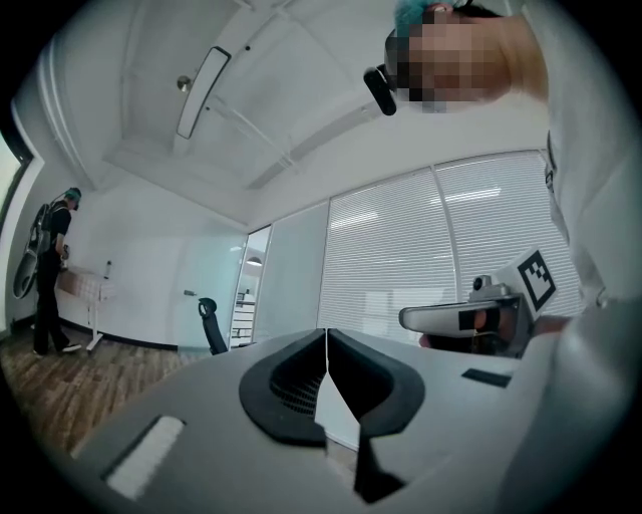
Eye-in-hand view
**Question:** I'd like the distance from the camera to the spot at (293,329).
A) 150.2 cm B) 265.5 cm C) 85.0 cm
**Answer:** A

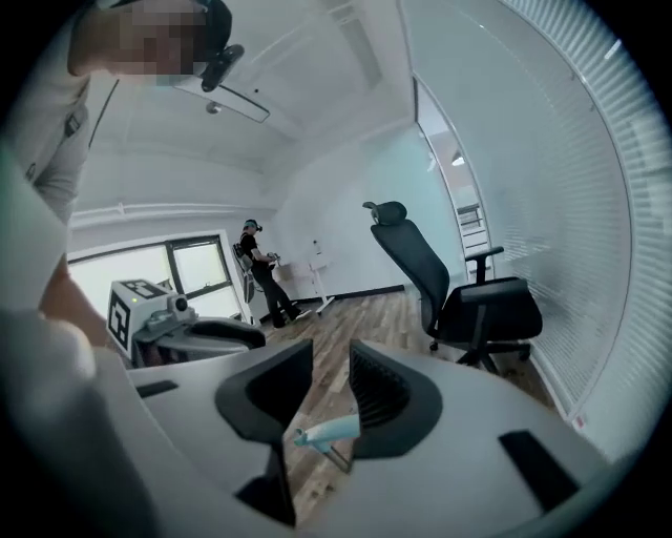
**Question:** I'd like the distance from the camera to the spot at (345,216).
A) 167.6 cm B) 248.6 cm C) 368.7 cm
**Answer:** B

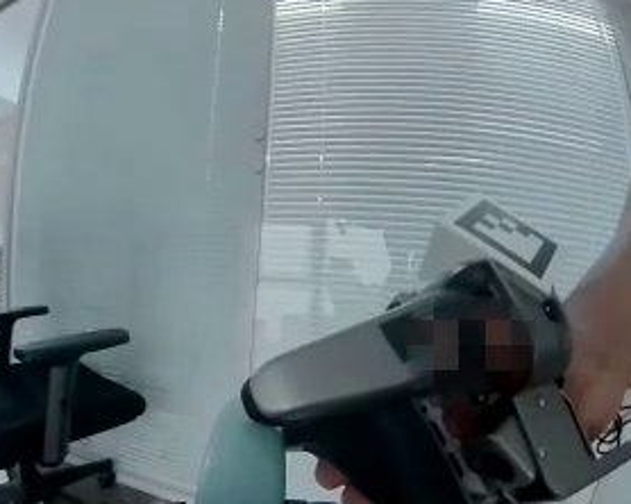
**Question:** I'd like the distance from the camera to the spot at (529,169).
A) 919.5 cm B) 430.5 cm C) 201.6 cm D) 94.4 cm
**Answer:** D

